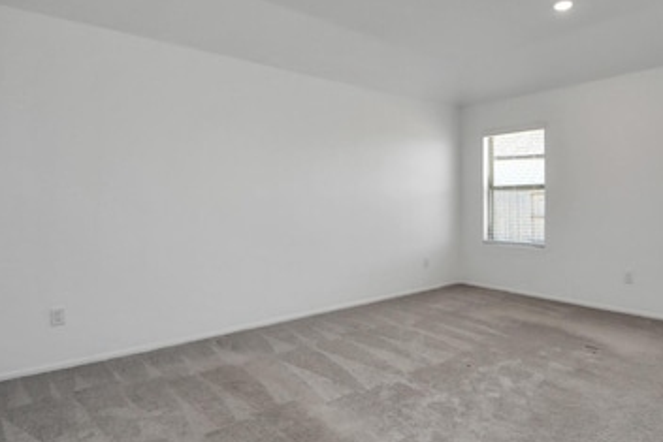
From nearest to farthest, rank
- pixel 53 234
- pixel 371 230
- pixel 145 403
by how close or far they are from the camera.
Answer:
pixel 145 403
pixel 53 234
pixel 371 230

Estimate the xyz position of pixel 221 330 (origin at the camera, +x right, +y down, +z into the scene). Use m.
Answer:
(-0.91, 0.97, 4.55)

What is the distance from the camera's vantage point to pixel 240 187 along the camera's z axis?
15.2 feet

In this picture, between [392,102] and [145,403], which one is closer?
[145,403]

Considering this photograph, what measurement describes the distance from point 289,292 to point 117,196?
176 centimetres

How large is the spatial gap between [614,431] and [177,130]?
3.90 metres

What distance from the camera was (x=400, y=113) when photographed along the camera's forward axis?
5.74 m

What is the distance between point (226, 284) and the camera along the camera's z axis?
4.60 m

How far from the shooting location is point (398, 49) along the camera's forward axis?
461 cm

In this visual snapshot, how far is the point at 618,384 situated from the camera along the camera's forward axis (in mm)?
2766

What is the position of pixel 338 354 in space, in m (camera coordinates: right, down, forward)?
(0.10, 1.04, 3.78)

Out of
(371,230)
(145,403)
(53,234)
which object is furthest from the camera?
(371,230)

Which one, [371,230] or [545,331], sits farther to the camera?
[371,230]

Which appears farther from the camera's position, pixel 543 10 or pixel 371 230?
pixel 371 230

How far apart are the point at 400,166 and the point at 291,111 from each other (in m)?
1.60

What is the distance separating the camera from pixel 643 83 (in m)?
4.14

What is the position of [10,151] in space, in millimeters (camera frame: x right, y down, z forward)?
(-2109, -494, 3713)

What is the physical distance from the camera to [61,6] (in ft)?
12.1

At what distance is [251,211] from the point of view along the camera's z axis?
471cm

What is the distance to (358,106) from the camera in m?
5.38

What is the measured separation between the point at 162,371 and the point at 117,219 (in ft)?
4.09

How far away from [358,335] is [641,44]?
370 cm

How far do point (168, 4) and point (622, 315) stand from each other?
16.2 feet
